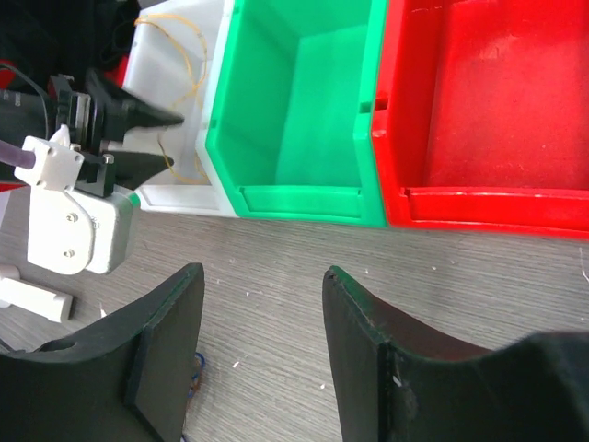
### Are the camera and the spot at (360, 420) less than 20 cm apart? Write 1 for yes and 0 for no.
1

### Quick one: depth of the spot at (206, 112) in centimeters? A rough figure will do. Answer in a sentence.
Measured from the camera, the spot at (206, 112) is 29 cm away.

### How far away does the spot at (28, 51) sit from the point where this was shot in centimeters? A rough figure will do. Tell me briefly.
The scene depth at the spot at (28, 51) is 38 cm.

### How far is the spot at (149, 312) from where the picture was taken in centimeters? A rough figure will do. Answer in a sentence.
The image puts the spot at (149, 312) at a depth of 9 cm.

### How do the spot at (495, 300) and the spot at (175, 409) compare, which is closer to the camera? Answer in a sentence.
Between the spot at (495, 300) and the spot at (175, 409), the lens is nearest to the spot at (175, 409).

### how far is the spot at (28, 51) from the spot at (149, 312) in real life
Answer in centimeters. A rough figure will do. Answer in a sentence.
As the crow flies, the spot at (149, 312) to the spot at (28, 51) is 42 cm.

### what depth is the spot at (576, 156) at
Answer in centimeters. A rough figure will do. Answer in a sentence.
The range from the camera to the spot at (576, 156) is 23 cm.

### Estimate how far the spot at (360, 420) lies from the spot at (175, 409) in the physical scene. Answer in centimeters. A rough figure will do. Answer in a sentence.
The 3D distance between the spot at (175, 409) and the spot at (360, 420) comes to 5 cm.

